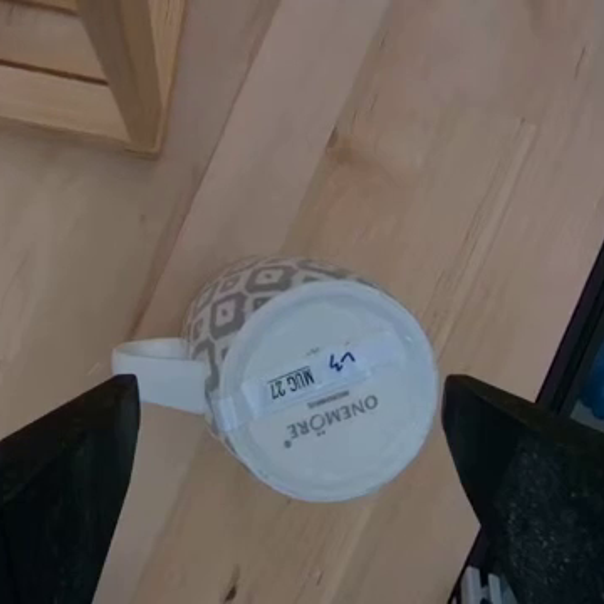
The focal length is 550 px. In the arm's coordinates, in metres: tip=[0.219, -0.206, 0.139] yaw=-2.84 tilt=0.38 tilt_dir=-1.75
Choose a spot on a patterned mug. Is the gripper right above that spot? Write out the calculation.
Patterned mug: pixel (321, 395)
Going straight down, the gripper lands at: (257, 374)
Offset right in the picture ≈ 0.018 m
Offset up in the picture ≈ -0.007 m
Picture right, in the arm's axes = (cos(yaw), sin(yaw)) = (cos(-2.84), sin(-2.84)) = (-0.955, -0.297)
Picture up, in the arm's axes = (-sin(yaw), cos(yaw)) = (0.297, -0.955)
Move = offset right × picture right + offset up × picture up = 0.018 × (-0.955, -0.297) + (-0.007) × (0.297, -0.955) = (-0.019, 0.001) m
Target = tip + move = (0.219, -0.206) + (-0.019, 0.001) = (0.200, -0.205) m
Length of the move = √((-0.019)² + 0.001²) = 0.019 m
Lined up (within 0.02 m)? 0.019 < 0.02, so yes
